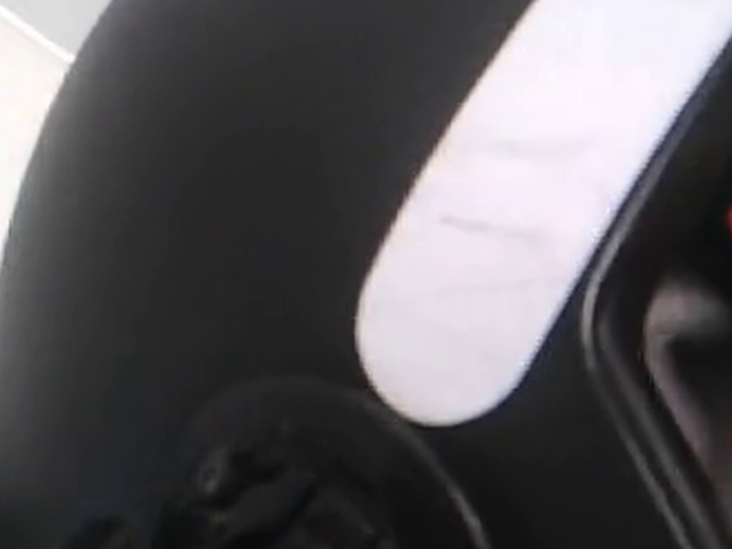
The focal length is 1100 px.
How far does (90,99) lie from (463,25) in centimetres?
4.5

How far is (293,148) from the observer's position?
0.11 metres

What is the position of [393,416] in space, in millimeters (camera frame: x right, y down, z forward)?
(3, 13, 98)

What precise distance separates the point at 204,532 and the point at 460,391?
0.03 metres

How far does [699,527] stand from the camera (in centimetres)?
8.8

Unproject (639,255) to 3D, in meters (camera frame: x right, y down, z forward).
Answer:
(0.023, -0.002, 0.094)

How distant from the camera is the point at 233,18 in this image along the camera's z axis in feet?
0.38

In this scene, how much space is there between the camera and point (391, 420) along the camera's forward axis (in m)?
0.10

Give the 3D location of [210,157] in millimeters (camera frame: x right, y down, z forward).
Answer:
(-16, -12, 114)

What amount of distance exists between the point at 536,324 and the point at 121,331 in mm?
47

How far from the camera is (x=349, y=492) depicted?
0.10 meters

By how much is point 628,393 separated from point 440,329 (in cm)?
1.7

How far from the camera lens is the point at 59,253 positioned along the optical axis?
0.406 feet

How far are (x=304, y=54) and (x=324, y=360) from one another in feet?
0.10

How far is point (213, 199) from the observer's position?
0.371 feet

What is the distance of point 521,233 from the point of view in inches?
3.79

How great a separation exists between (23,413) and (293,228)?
4.3 centimetres

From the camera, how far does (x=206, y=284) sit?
112 mm
